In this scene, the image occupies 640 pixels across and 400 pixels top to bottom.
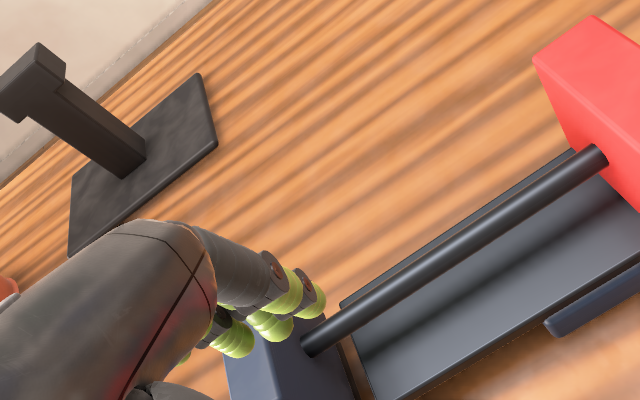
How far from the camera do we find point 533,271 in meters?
0.428

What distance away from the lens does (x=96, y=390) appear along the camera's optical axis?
0.085 metres

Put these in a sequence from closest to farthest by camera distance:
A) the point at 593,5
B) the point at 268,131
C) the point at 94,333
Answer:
the point at 94,333
the point at 593,5
the point at 268,131

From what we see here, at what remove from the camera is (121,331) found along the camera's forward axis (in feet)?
0.319

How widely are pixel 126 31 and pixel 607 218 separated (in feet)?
10.179

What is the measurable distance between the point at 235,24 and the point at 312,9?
19.4 cm

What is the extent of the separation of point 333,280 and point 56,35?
9.684 feet

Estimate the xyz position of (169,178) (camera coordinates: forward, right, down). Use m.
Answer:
(0.864, -0.229, -0.033)

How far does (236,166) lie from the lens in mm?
801

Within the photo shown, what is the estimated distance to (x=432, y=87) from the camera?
661mm

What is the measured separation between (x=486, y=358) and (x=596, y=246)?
0.125 meters

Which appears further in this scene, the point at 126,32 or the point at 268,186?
the point at 126,32

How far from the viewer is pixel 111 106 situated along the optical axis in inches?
45.96

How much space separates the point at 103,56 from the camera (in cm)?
314.7

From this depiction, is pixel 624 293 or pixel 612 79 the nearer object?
pixel 612 79

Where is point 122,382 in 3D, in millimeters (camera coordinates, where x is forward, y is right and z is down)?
(91, -32, 29)

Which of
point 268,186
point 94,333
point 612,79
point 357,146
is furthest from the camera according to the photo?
point 268,186

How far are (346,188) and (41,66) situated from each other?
465mm

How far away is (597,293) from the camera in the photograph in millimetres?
405

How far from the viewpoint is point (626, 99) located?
338 millimetres

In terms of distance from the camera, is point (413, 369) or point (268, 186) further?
point (268, 186)

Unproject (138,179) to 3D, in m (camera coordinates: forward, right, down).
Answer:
(0.910, -0.290, -0.033)
